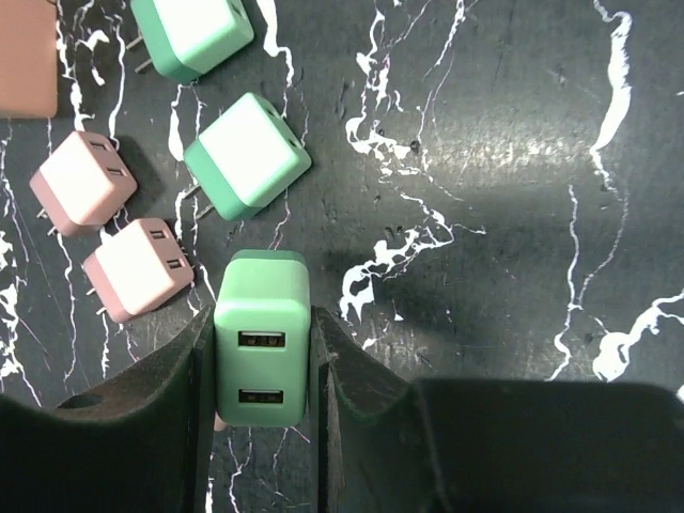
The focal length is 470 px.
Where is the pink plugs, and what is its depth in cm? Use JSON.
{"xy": [83, 183], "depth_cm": 24.2}
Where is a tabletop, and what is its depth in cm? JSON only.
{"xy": [497, 214], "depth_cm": 19.2}
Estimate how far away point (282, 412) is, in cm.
13.4
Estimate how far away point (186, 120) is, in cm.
24.3
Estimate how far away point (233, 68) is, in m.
0.23
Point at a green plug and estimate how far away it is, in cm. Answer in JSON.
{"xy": [261, 300], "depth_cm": 12.6}
